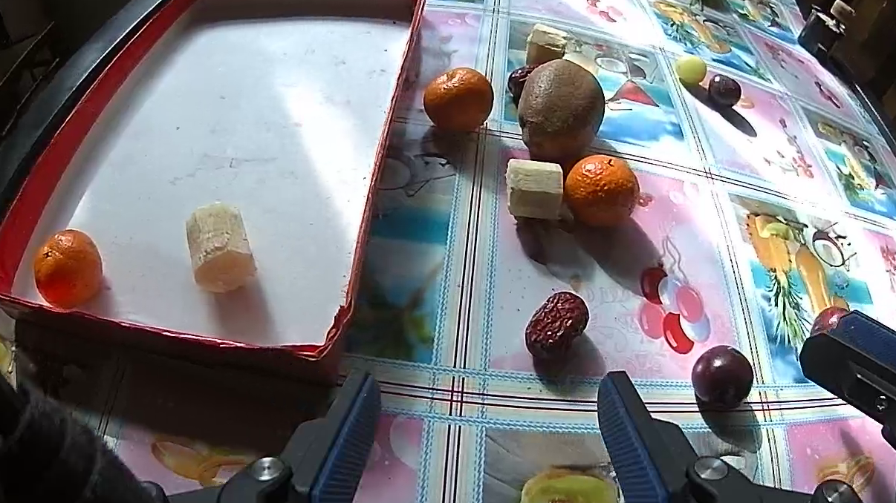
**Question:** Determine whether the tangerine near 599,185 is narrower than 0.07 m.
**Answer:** Yes.

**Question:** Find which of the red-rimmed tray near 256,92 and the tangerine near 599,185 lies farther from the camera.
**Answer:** Of the red-rimmed tray near 256,92 and the tangerine near 599,185, the one with the larger depth is the red-rimmed tray.

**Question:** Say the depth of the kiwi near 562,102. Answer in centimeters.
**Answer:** The distance from the camera to the kiwi near 562,102 is 21.5 cm.

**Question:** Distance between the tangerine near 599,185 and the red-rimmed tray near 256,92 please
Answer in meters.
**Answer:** The estimated distance from the red-rimmed tray near 256,92 to the tangerine near 599,185 is 0.200 m.

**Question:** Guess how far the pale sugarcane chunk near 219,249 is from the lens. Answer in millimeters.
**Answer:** The distance from the camera to the pale sugarcane chunk near 219,249 is 147 mm.

